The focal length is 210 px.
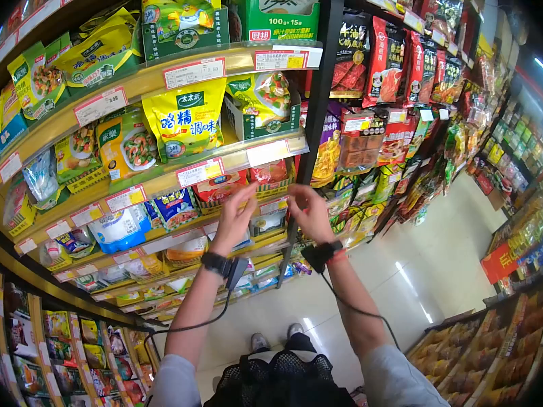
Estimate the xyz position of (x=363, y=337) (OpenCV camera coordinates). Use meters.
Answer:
(0.173, 0.251, 0.306)

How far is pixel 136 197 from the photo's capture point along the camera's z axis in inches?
13.69

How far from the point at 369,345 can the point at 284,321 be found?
1.09 metres

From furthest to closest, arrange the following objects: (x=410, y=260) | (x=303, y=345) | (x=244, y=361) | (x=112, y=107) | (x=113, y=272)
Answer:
(x=410, y=260) > (x=303, y=345) > (x=113, y=272) > (x=244, y=361) > (x=112, y=107)

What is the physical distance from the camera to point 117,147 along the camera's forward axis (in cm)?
30.4

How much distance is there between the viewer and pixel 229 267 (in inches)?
14.98

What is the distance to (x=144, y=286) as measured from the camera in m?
0.61

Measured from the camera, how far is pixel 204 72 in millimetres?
246

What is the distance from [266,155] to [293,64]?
0.19 meters

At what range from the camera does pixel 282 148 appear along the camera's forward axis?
0.44m

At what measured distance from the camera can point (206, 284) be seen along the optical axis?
13.38 inches

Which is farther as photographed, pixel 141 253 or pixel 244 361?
pixel 141 253

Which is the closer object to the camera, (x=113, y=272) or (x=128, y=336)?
(x=113, y=272)

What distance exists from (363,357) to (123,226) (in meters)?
0.59

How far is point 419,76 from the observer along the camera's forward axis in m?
0.38

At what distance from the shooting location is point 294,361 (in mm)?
385

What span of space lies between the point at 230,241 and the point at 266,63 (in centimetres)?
31.4

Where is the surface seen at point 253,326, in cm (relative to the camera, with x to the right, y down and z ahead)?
(-11.2, 78.7, 117.9)

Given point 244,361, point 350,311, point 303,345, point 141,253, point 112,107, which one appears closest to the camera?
point 112,107

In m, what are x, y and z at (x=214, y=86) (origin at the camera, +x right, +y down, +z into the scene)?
(-0.087, -0.181, 0.280)

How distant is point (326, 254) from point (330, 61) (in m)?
0.37

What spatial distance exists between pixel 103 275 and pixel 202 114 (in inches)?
26.25
